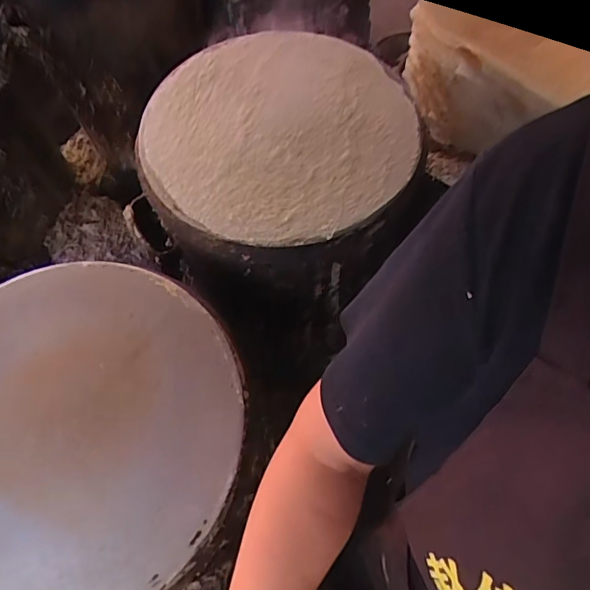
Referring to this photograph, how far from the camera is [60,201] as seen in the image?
3.729ft

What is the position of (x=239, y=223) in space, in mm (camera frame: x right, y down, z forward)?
(-68, -88, 597)

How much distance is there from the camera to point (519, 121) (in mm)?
763

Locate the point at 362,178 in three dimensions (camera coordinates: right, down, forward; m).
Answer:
(0.085, -0.147, 0.620)

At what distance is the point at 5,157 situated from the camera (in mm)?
1004

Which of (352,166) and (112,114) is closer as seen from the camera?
(352,166)

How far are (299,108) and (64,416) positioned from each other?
0.472 metres

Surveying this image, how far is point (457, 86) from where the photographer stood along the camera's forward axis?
0.762m

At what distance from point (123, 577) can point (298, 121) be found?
54.9cm

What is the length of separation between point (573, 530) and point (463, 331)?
104mm

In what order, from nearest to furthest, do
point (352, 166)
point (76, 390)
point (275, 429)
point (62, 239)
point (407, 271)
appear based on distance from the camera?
point (407, 271), point (76, 390), point (352, 166), point (275, 429), point (62, 239)

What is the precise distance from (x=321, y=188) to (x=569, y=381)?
17.28 inches

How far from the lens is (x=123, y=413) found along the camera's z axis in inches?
20.63

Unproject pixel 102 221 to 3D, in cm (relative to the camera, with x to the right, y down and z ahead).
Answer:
(-44.6, -17.0, 113.7)

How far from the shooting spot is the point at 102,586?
1.497 ft

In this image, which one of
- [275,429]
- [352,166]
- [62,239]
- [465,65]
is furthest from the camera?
[62,239]

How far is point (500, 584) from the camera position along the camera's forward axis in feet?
0.854

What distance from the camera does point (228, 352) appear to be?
541mm

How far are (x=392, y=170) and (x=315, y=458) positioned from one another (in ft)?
1.311

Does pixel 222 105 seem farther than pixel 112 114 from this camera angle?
No

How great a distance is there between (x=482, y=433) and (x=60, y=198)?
112.5 centimetres

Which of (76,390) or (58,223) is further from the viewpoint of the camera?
(58,223)

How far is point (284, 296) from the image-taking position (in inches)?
27.43
